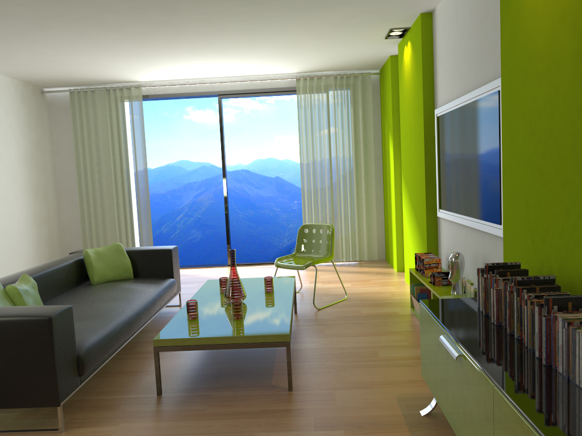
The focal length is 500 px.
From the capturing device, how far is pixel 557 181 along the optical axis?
2.17m

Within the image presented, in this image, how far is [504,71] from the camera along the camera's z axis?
2667 millimetres

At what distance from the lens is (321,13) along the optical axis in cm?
431

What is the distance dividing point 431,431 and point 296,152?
437 inches

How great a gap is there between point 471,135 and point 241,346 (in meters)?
2.08

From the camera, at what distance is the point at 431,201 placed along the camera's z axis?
458 cm

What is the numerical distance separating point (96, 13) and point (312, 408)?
134 inches

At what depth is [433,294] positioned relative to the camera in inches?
147

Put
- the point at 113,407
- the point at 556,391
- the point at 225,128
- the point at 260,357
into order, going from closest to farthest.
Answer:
the point at 556,391, the point at 113,407, the point at 260,357, the point at 225,128

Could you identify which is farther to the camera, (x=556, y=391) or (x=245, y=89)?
(x=245, y=89)

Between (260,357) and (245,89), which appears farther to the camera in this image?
(245,89)

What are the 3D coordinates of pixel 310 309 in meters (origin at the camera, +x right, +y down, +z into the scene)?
(0.19, 0.86, 4.76)

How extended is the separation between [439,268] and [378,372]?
4.21ft

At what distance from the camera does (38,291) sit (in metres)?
3.60

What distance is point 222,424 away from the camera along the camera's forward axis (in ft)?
8.60

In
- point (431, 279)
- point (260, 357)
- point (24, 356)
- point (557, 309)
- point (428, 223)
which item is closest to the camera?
point (557, 309)

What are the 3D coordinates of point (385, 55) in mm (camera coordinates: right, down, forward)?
(1127, -1945, 6040)

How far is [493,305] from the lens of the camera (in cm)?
221

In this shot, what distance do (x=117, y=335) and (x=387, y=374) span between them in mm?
1756

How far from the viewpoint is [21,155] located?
6.38 m

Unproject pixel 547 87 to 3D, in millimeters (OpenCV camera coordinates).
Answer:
(1127, -573, 2213)

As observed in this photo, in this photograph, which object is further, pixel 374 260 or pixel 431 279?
pixel 374 260

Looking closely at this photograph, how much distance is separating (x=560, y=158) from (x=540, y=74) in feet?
1.38
